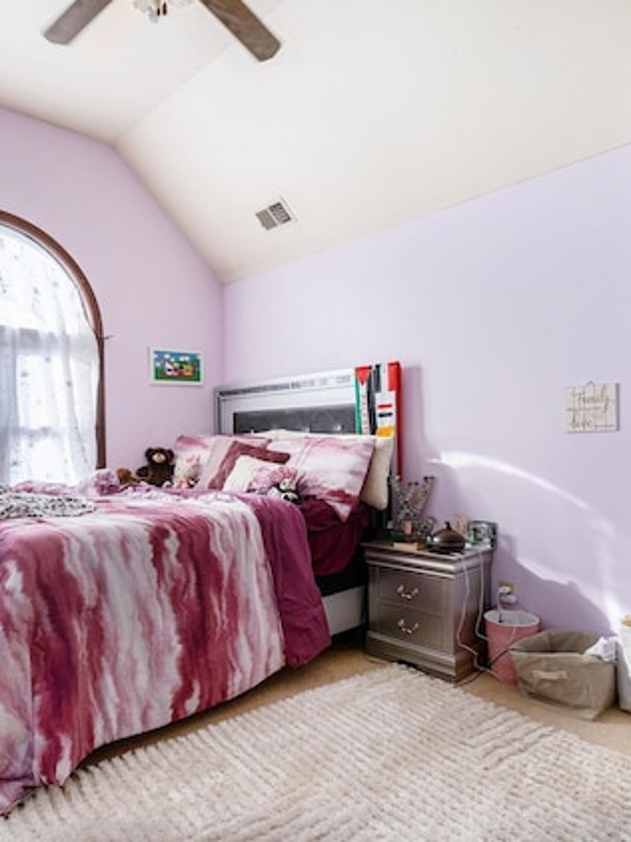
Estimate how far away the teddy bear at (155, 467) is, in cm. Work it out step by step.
Endpoints: (156, 446), (156, 487)
Actual span ≈ 26.8 cm
Span in the image = 487 − 446 = 41 px
Focal length ≈ 590 px
Distance from the camera = focal length × actual span / span in the image = 590 × 26.8 / 41 = 385.7 cm
